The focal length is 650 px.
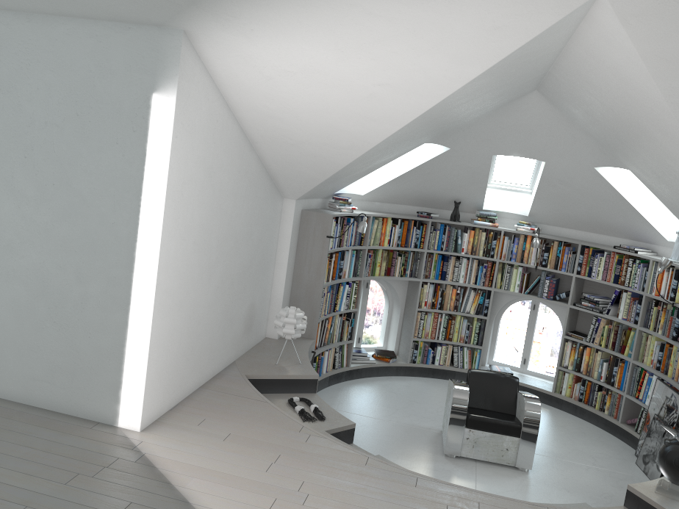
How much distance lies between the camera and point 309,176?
19.4 ft

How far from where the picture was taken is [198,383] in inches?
205

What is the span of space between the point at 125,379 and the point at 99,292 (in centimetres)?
60

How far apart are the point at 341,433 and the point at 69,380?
2.14 m

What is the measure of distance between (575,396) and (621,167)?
2.97 metres

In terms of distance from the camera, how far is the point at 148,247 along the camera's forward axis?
13.7ft

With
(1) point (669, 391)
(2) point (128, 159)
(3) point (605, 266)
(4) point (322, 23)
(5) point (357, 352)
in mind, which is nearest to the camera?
(4) point (322, 23)

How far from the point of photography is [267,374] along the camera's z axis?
18.9 feet

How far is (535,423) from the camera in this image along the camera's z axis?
241 inches

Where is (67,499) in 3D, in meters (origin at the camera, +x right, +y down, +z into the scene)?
(-1.43, 1.29, 3.46)

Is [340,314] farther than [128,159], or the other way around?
[340,314]

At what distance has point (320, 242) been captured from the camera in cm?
690

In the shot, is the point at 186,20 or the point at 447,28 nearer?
the point at 447,28

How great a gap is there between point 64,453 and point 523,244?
597 centimetres

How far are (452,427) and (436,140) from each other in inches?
113

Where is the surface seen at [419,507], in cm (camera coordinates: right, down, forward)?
(47, 149, 390)

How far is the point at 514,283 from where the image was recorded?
27.2 feet

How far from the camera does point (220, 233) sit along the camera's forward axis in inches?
202

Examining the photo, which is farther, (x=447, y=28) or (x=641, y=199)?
(x=641, y=199)

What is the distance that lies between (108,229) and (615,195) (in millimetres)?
5325

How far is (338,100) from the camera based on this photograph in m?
4.41

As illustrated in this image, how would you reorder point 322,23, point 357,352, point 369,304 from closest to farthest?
point 322,23
point 357,352
point 369,304

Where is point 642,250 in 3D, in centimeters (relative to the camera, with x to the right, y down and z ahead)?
(341, -5, 737)
